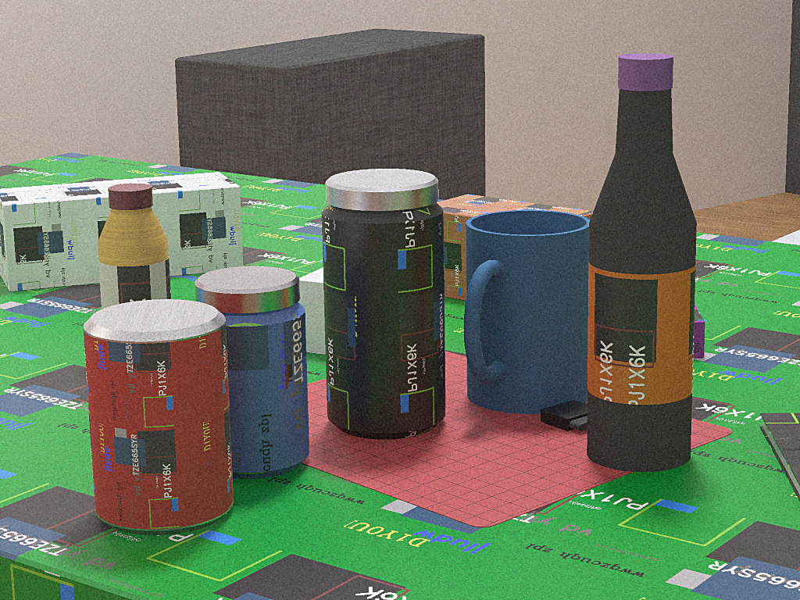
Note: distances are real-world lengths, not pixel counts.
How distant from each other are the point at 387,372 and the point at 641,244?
17.6cm

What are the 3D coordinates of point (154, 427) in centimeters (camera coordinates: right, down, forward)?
(-12.5, 6.5, 89.4)

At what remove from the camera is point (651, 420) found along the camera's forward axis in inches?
38.71

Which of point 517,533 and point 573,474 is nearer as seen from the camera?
point 517,533

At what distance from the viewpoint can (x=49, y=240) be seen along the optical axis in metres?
1.43

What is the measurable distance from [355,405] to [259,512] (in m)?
0.13

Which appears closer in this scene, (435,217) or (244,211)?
(435,217)

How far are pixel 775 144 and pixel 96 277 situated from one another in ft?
11.95

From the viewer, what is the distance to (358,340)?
1.03m

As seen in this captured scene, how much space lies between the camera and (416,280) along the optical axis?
102.8cm

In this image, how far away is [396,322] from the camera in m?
1.03

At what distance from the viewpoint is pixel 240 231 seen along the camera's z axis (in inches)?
58.25

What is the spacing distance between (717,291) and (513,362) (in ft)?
1.16

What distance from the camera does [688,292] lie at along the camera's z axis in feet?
3.20

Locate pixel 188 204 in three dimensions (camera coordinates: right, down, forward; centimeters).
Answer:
(-17.6, -8.0, 145.9)

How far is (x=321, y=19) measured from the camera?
3.80 metres

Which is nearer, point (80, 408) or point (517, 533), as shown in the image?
point (517, 533)
